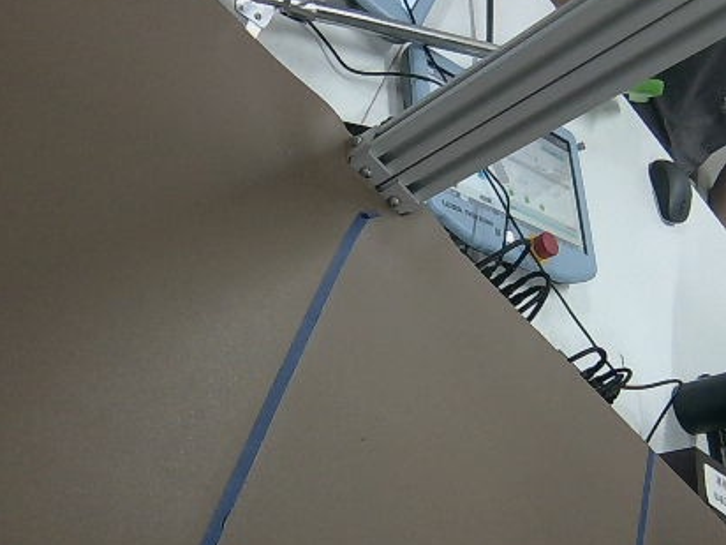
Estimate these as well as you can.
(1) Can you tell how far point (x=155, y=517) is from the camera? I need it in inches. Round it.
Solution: About 17 in.
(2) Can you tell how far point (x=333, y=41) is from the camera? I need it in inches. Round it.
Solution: About 33 in.
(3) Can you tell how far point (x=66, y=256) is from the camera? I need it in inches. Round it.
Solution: About 18 in.
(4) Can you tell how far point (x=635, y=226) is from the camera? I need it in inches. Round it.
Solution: About 47 in.
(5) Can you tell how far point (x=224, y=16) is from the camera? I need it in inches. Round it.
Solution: About 23 in.
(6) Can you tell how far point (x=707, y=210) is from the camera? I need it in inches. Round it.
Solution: About 55 in.
